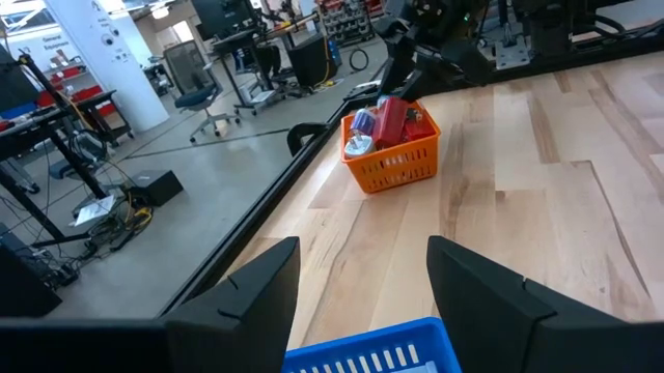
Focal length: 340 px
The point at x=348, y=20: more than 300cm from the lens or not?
yep
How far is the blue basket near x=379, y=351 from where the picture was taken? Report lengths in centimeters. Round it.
19
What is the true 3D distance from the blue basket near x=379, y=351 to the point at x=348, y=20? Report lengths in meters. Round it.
5.40
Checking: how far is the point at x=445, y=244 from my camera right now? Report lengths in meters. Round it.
0.10
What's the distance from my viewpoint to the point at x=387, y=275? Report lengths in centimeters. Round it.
30
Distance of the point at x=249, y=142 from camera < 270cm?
nope
